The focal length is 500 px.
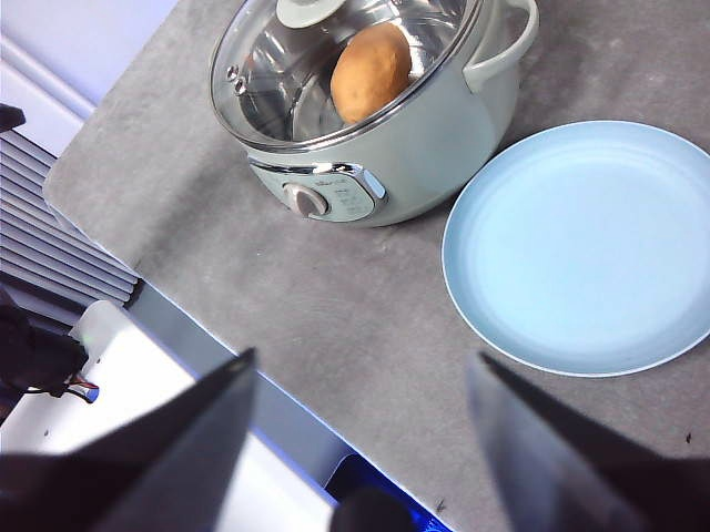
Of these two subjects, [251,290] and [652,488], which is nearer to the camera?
[652,488]

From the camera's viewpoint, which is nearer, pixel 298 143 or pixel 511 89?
pixel 298 143

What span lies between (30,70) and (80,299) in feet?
2.368

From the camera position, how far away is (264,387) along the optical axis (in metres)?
0.461

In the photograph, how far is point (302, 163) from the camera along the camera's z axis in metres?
0.368

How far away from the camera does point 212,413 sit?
0.099 meters

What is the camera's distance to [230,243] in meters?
0.544

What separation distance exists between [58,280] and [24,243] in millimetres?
163

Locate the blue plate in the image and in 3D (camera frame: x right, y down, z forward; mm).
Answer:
(582, 249), at (163, -11, 374)

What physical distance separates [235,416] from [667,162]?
0.372m

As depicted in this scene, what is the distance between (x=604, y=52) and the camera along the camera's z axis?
441 millimetres

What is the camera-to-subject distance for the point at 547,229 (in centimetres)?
39.2

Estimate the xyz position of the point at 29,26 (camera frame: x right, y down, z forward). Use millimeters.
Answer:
(-816, -583, 1214)

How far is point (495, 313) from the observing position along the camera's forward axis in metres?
0.381

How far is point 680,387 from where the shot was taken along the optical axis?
12.45 inches

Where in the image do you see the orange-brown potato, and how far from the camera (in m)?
(372, 67), 0.414 m

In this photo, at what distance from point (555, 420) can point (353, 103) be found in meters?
0.365

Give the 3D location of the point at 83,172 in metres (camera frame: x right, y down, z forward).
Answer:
(-0.407, -0.134, 0.730)

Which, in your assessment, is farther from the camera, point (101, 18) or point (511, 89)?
point (101, 18)
